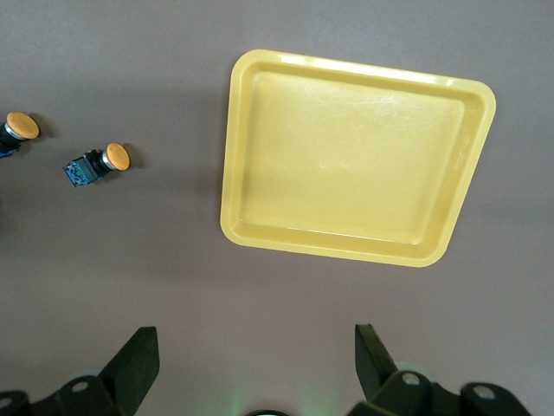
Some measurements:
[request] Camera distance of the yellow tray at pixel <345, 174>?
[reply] ~47.5 cm.
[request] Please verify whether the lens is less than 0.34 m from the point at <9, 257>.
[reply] No.
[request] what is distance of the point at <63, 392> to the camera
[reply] ~10.1 cm.
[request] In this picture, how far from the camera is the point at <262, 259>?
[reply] ~52.7 cm.
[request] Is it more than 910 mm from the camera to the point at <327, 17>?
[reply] No.
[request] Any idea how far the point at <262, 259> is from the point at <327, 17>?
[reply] ~34.6 cm.
